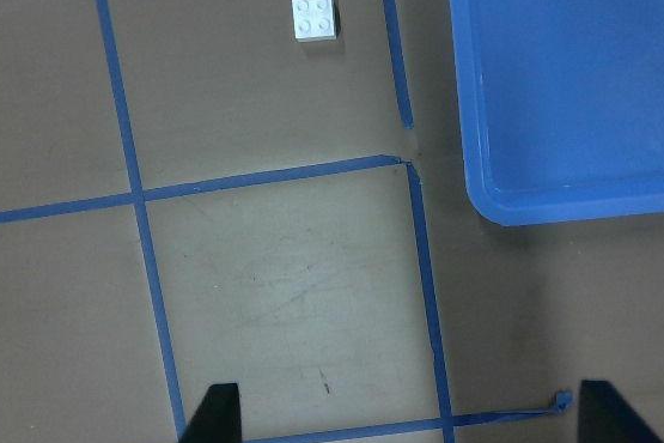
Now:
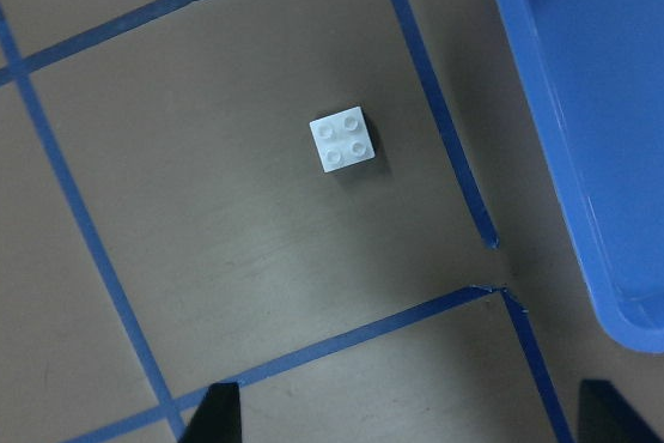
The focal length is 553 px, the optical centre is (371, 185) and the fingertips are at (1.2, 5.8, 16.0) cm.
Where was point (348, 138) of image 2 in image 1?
[317, 17]
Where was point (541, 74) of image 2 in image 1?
[466, 15]
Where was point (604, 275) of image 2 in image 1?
[478, 158]
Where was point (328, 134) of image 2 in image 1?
[303, 10]
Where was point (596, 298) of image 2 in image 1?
[469, 175]
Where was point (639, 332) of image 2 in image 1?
[495, 206]
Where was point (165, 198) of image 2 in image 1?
[174, 35]
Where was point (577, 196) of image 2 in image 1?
[472, 106]
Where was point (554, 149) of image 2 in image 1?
[465, 71]
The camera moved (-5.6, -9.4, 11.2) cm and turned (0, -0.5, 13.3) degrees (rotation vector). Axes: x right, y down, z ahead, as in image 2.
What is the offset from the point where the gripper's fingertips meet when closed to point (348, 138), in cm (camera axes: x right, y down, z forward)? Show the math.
In image 1: (317, 17)
Lens distortion: small
Corrected for the turn = (317, 17) rotated by (0, 0.5, -13.3) degrees = (285, 34)
Shift in y = 34 - 138 = -104 px
Pixels from centre = 34 - 185 = -151 px
Depth = (focal length * move down - pixels from centre * move ahead) / shift = (553 * (-9.4) - (-151) * 11.2) / (-104) = (-5198.2 - (-1691.2)) / (-104) = -3507 / (-104) = 33.7 cm
Right of the camera = (x - centre x) * depth / focal length = (348 - 371) * 33.7 / 553 = -1.4 cm
Down from the camera = (y - centre y) * depth / focal length = (138 - 185) * 33.7 / 553 = -2.9 cm
From the fingertips = (right, down, depth) - fingertips = (-1.4, -2.9, 33.7) - (1.2, 5.8, 16.0) = (-2.6, -8.7, 17.7) cm
Between the fingers? no
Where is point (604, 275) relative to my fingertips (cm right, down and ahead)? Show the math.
In image 1: (478, 158)
Lens distortion: small
Corrected for the turn = (478, 158) rotated by (0, 0.5, -13.3) degrees = (474, 133)
Shift in y = 133 - 275 = -142 px
Pixels from centre = 133 - 185 = -52 px
Depth = (focal length * move down - pixels from centre * move ahead) / shift = (553 * (-9.4) - (-52) * 11.2) / (-142) = (-5198.2 - (-582.4)) / (-142) = -4615.8 / (-142) = 32.5 cm
Right of the camera = (x - centre x) * depth / focal length = (604 - 371) * 32.5 / 553 = 13.7 cm
Down from the camera = (y - centre y) * depth / focal length = (275 - 185) * 32.5 / 553 = 5.3 cm
From the fingertips = (right, down, depth) - fingertips = (13.7, 5.3, 32.5) - (1.2, 5.8, 16.0) = (12.5, -0.5, 16.5) cm
Between the fingers? no
